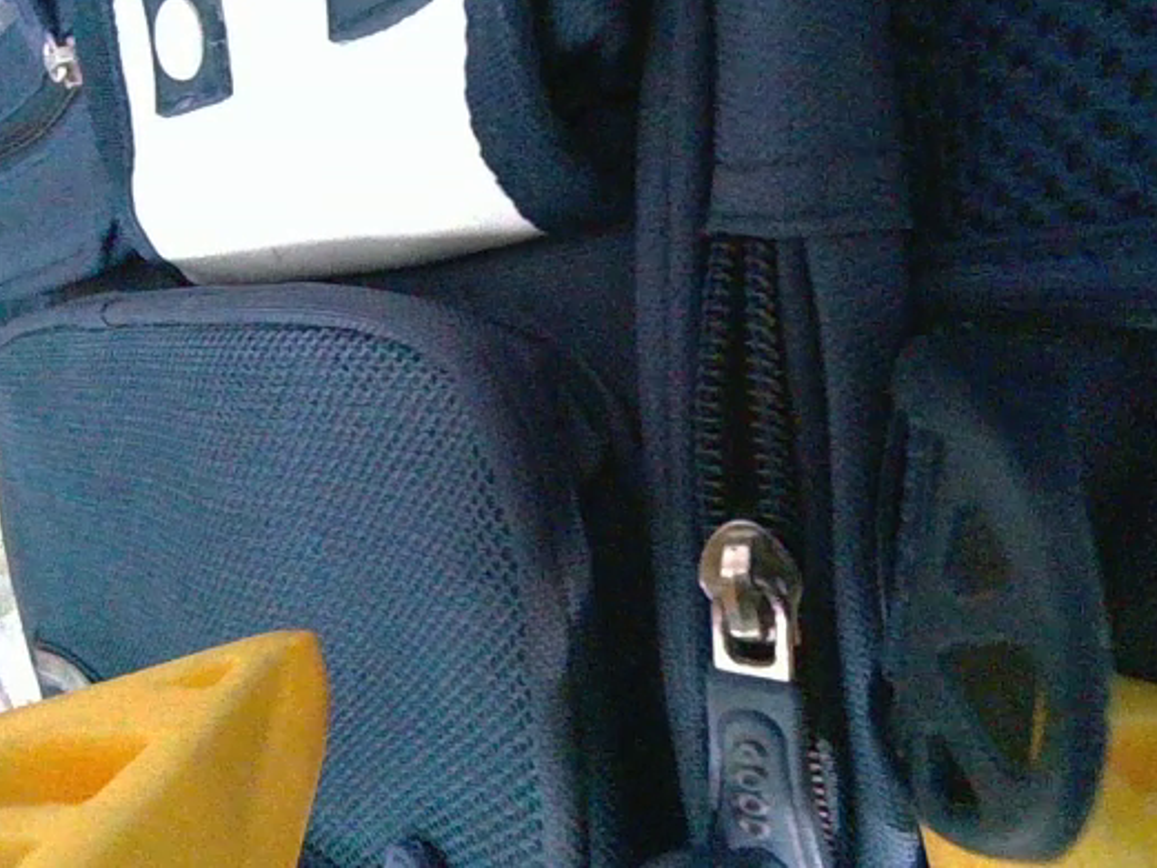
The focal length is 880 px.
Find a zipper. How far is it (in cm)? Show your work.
Pixel: (771, 769)
Endpoints: (703, 556), (805, 550)
Apparent size = sqrt((805 - 703)**2 + (556 - 550)**2) = 102 px
Real size ~ 1.0 cm
Distance = focal length * real size / apparent size = 880 * 1.0 / 102 = 8.6 cm
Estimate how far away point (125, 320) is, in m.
0.171
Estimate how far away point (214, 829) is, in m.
0.068
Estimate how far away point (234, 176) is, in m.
0.144
